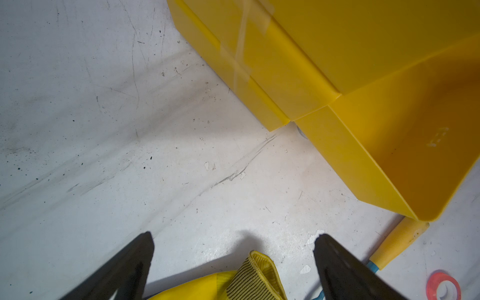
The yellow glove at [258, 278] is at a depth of 203 millimeters.
